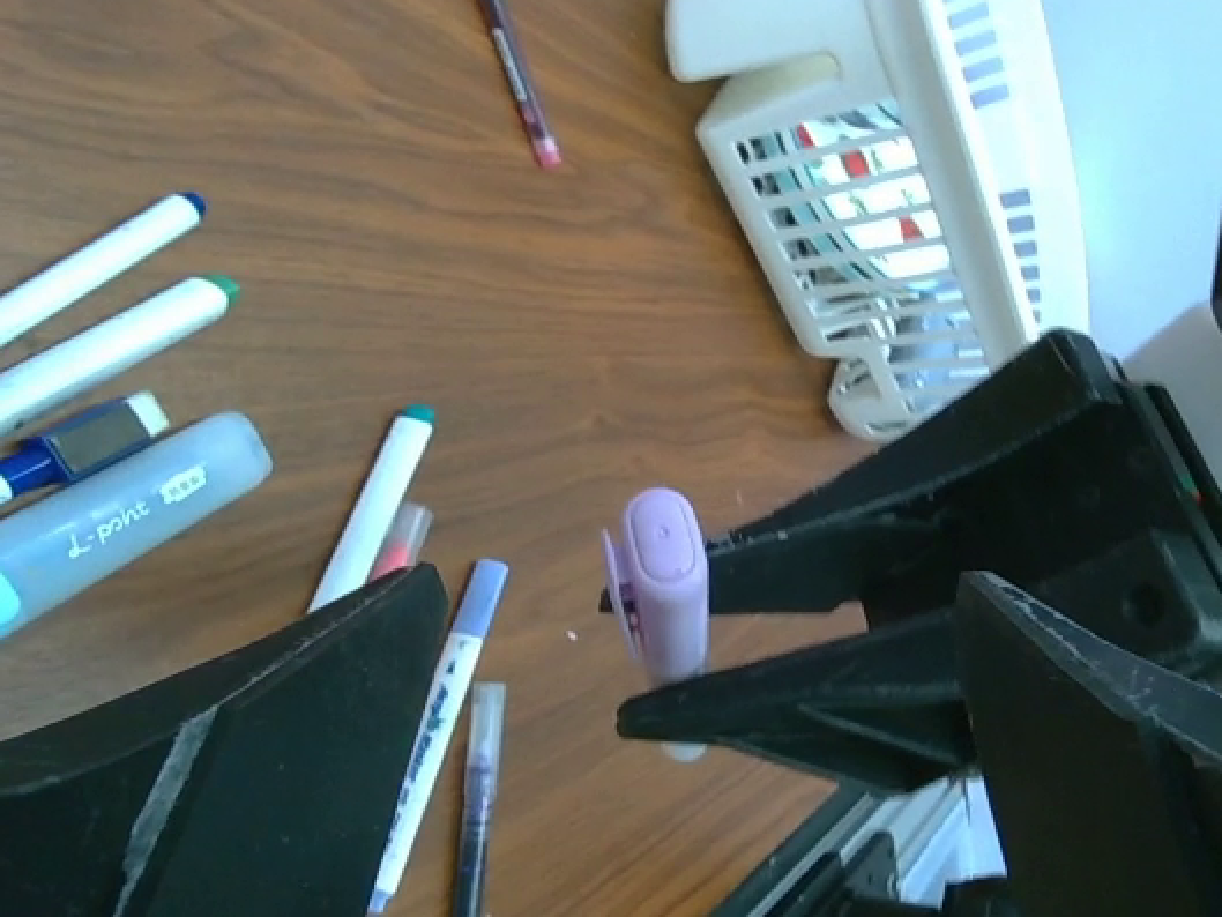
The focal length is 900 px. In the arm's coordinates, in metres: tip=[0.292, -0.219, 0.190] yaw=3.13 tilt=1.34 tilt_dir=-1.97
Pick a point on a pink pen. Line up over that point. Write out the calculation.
Pink pen: at (661, 564)
Spot straight below the gripper: (126, 633)
Error right in the picture ≈ 0.009 m
Error up in the picture ≈ 0.007 m
Picture right, in the arm's axes = (cos(yaw), sin(yaw)) = (cos(3.13), sin(3.13)) = (-1.000, 0.012)
Picture up, in the arm's axes = (-sin(yaw), cos(yaw)) = (-0.012, -1.000)
Move = error right × picture right + error up × picture up = 0.009 × (-1.000, 0.012) + 0.007 × (-0.012, -1.000) = (-0.009, -0.007) m
Target = tip + move = (0.292, -0.219) + (-0.009, -0.007) = (0.283, -0.226) m
Distance to move = √((-0.009)² + (-0.007)²) = 0.011 m
Already lined up (within 0.02 m)? 0.011 < 0.02, so yes
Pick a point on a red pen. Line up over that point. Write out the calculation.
Red pen: at (507, 49)
Spot straight below the gripper: (126, 633)
Error right in the picture ≈ 0.100 m
Error up in the picture ≈ 0.253 m
Picture right, in the arm's axes = (cos(yaw), sin(yaw)) = (cos(3.13), sin(3.13)) = (-1.000, 0.012)
Picture up, in the arm's axes = (-sin(yaw), cos(yaw)) = (-0.012, -1.000)
Move = error right × picture right + error up × picture up = 0.100 × (-1.000, 0.012) + 0.253 × (-0.012, -1.000) = (-0.103, -0.252) m
Target = tip + move = (0.292, -0.219) + (-0.103, -0.252) = (0.189, -0.471) m
Distance to move = √((-0.103)² + (-0.252)²) = 0.272 m
Already lined up (within 0.02 m)? 0.272 ≥ 0.02, so no
